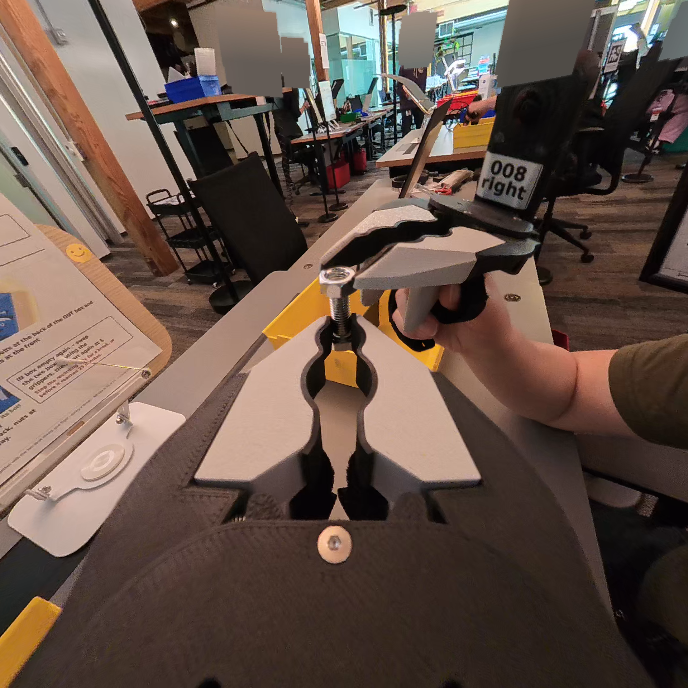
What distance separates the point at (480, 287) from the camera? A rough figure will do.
Roughly 17 cm
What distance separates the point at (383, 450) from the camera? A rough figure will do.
Roughly 7 cm
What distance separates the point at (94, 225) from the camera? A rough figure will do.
Roughly 384 cm
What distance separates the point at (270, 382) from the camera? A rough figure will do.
Roughly 9 cm
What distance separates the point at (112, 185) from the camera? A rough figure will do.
Roughly 235 cm
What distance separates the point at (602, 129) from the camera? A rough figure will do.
Roughly 148 cm
